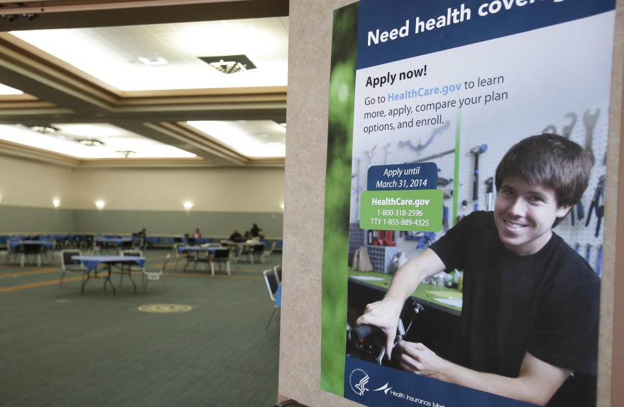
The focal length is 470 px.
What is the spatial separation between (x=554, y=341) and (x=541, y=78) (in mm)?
853

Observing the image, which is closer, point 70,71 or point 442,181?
point 442,181

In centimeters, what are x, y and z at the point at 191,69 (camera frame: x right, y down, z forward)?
(-253, -280, 982)

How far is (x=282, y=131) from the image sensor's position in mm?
15258

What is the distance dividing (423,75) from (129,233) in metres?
23.4

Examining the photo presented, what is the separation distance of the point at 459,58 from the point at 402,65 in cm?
24

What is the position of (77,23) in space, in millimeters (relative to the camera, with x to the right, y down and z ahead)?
(-2912, -2235, 5805)

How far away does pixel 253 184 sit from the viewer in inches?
869

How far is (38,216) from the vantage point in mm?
20859

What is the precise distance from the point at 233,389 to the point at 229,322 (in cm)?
265

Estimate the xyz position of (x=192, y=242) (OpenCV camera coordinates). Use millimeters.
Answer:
(-4615, 1496, 18125)

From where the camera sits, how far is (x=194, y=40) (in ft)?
27.2

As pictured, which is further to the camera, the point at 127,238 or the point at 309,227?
the point at 127,238

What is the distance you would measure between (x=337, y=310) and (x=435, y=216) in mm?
622

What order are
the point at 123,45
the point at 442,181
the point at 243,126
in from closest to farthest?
the point at 442,181, the point at 123,45, the point at 243,126

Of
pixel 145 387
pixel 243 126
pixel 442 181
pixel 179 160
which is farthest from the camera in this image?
pixel 179 160

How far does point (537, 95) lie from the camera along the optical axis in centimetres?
154

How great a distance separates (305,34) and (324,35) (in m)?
0.11

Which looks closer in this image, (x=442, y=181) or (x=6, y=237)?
(x=442, y=181)

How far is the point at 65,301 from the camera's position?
7.97 meters

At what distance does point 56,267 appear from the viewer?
1325 centimetres

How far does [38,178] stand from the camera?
68.3 ft

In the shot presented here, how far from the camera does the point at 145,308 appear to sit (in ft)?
25.2
